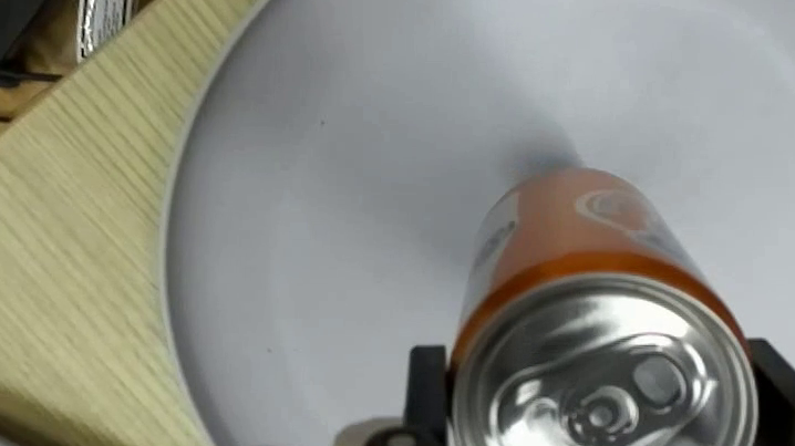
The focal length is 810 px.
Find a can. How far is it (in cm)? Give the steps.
Location: (604, 413)
Edges: (452, 354), (746, 354)
Size in the image = 746 − 452 = 294 px
Physical size ≈ 5.2 cm
Depth = focal length × physical size / size in the image = 810 × 5.2 / 294 = 14.3 cm
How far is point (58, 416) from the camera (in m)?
0.29
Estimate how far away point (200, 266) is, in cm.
26.9
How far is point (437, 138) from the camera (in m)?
0.26
